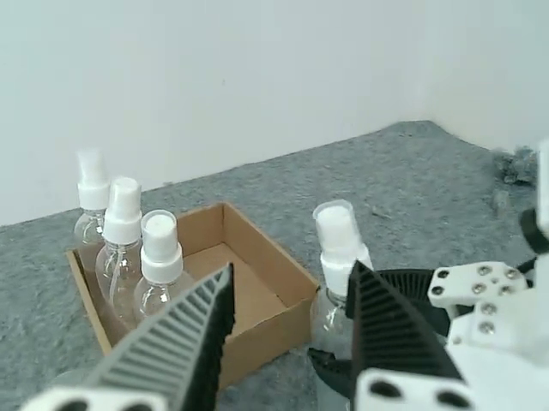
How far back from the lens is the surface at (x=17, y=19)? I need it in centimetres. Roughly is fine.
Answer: 40 cm.
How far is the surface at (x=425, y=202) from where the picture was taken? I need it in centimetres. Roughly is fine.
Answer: Depth: 58 cm.
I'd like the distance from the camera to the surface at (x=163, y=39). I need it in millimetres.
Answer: Roughly 493 mm from the viewpoint.
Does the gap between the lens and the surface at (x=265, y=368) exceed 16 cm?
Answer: yes
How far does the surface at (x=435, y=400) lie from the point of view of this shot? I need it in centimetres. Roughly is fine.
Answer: It's about 7 cm away.
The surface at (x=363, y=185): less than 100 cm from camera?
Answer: yes
